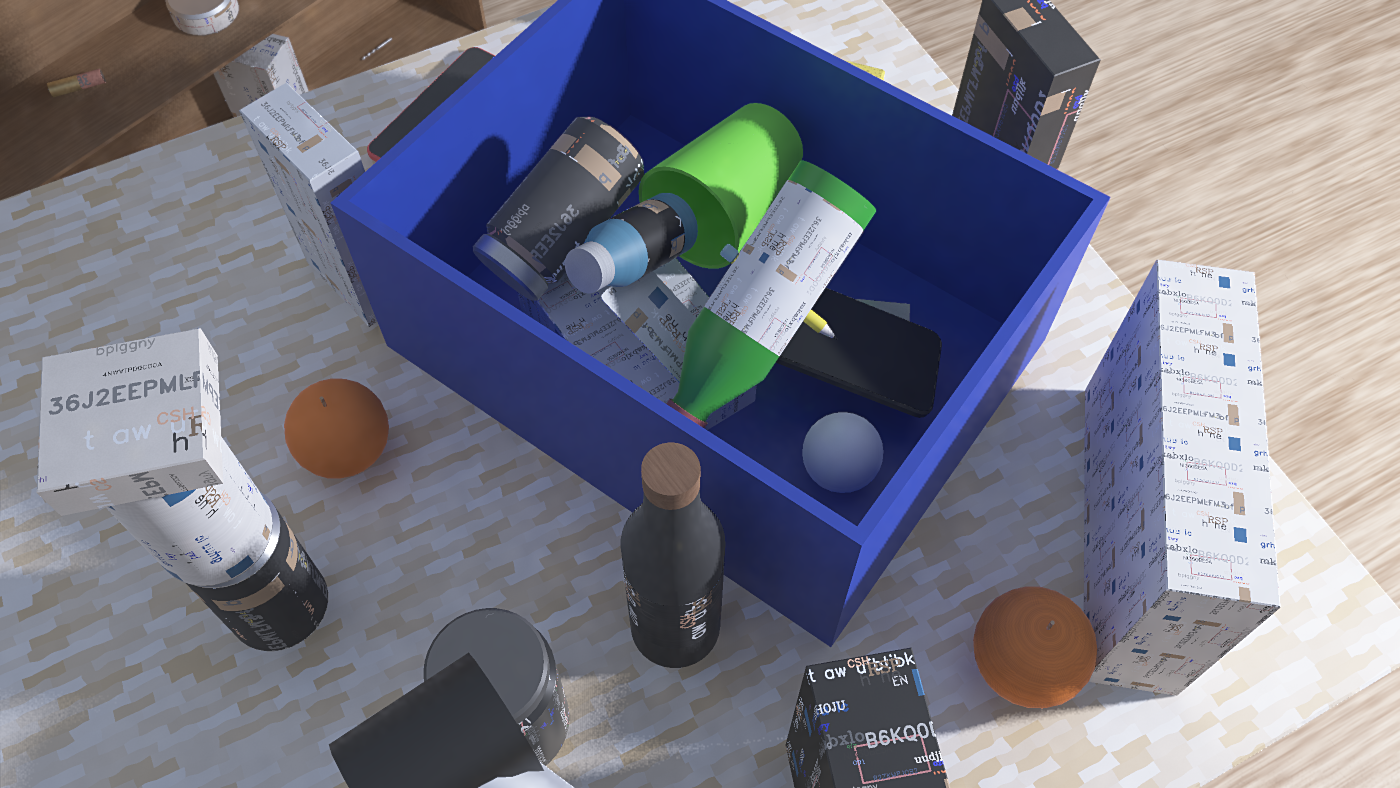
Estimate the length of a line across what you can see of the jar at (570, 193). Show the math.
Actual size ≈ 12.8 cm
Opposite edges: (500, 278), (620, 135)
Size in pixels = √((620 - 500)² + (278 - 135)²) = 187 px
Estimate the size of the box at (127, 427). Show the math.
Actual size ≈ 8.1 cm
Opposite edges: (112, 344), (141, 499)
Size in pixels = √((141 - 112)² + (499 - 344)²) = 158 px
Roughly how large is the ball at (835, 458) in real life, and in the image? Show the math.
Actual size ≈ 5.4 cm
Opposite edges: (814, 480), (871, 424)
Size in pixels = √((871 - 814)² + (480 - 424)²) = 80 px
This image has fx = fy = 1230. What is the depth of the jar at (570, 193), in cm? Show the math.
Depth = focal length × actual size / size in pixels = 1230 × 12.8 / 187 = 84.2 cm
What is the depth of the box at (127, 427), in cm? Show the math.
Depth = focal length × actual size / size in pixels = 1230 × 8.1 / 158 = 63.1 cm
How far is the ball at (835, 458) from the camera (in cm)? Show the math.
Depth = focal length × actual size / size in pixels = 1230 × 5.4 / 80 = 83.0 cm
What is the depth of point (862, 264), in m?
0.970
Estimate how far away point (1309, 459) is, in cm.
159.7
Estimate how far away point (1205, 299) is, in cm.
76.0
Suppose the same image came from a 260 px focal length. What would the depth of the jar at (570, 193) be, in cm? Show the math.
Depth = focal length × actual size / size in pixels = 260 × 12.8 / 187 = 17.8 cm
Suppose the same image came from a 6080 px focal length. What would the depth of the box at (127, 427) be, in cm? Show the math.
Depth = focal length × actual size / size in pixels = 6080 × 8.1 / 158 = 311.7 cm
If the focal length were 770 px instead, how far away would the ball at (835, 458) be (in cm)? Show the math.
Depth = focal length × actual size / size in pixels = 770 × 5.4 / 80 = 52.0 cm
